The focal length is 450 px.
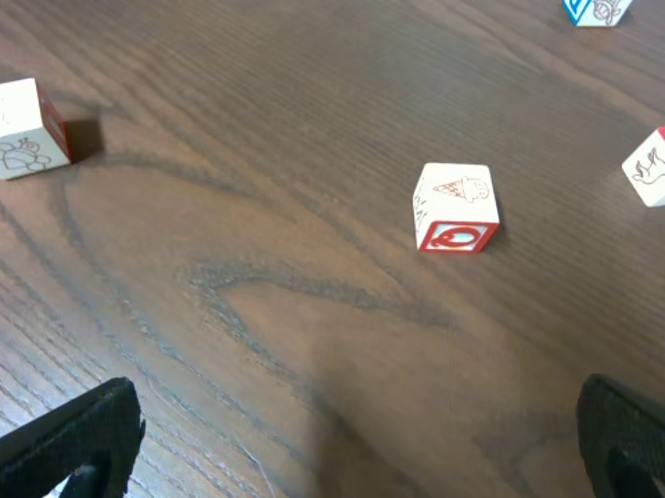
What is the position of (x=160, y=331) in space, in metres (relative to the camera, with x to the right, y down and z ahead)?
(-0.071, 0.034, 0.187)

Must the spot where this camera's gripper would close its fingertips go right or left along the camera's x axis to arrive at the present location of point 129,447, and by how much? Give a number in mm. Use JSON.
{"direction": "left", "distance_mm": 47}

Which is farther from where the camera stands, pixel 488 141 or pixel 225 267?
pixel 488 141

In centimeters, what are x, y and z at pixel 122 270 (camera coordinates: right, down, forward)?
(-9.1, 0.9, 19.9)

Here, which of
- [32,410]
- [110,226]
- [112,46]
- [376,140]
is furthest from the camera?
[112,46]

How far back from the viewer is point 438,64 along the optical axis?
27.1cm

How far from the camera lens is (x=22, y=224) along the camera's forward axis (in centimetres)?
20.7

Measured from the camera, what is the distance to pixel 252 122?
0.241 meters

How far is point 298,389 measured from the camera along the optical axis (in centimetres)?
17.9

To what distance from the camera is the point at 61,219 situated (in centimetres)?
20.9

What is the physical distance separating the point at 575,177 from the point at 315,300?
157 mm

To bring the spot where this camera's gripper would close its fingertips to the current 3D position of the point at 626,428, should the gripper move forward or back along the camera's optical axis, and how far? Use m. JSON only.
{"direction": "back", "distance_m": 0.022}

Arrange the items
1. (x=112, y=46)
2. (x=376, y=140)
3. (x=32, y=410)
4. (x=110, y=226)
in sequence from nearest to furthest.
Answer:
(x=32, y=410)
(x=110, y=226)
(x=376, y=140)
(x=112, y=46)

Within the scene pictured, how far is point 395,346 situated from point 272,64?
0.177 meters

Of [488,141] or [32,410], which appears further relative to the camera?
[488,141]

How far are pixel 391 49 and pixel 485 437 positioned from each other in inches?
8.80

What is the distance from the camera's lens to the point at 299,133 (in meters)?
0.239

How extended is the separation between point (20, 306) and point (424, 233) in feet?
0.565

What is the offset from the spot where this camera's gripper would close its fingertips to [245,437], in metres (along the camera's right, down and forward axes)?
(-0.036, 0.037, 0.075)

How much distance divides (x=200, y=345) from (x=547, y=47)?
10.93 inches

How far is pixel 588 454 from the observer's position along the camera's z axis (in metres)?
0.086

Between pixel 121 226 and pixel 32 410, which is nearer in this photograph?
pixel 32 410

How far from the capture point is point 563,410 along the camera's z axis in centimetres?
18.0

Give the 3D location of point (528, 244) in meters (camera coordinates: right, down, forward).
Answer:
(0.096, -0.002, 0.215)

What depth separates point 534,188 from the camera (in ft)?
0.758

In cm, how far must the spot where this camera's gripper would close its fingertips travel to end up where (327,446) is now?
8.5

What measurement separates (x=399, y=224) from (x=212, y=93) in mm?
128
